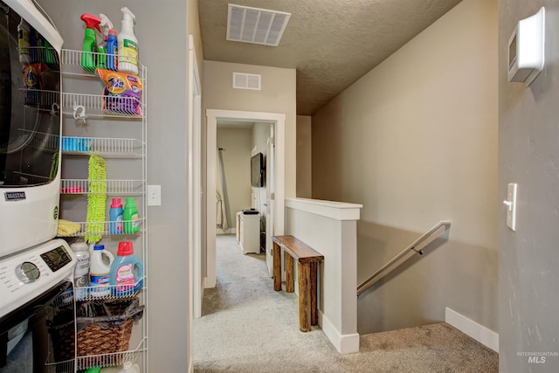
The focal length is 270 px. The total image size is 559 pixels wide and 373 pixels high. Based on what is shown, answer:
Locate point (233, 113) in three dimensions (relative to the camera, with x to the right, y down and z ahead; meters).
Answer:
(-0.53, -0.85, 3.06)

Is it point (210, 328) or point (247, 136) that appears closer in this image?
point (210, 328)

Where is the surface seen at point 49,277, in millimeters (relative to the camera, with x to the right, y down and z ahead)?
(-751, 296, 866)

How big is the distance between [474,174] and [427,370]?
142cm

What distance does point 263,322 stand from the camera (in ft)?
7.49

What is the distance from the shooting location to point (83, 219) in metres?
1.37

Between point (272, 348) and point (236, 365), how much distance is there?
29 cm

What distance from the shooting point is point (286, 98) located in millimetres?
3258

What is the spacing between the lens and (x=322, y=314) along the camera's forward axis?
2.19m

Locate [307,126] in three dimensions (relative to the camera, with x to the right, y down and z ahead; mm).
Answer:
(614, -1303, 5738)

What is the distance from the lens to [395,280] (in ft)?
9.48

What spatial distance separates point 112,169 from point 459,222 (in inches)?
97.7

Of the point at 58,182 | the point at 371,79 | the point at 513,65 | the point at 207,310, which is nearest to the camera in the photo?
the point at 513,65

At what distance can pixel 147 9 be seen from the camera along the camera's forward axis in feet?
4.59

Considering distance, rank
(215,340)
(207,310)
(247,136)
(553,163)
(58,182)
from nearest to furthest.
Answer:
(553,163)
(58,182)
(215,340)
(207,310)
(247,136)

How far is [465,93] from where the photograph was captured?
2.09m

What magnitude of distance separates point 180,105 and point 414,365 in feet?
7.01

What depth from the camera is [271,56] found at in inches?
116

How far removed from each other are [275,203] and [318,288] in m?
1.23

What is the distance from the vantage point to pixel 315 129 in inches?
215

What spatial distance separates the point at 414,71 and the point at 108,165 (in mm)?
2766

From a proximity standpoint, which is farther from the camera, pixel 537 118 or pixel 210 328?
pixel 210 328

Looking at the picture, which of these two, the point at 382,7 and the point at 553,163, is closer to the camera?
the point at 553,163
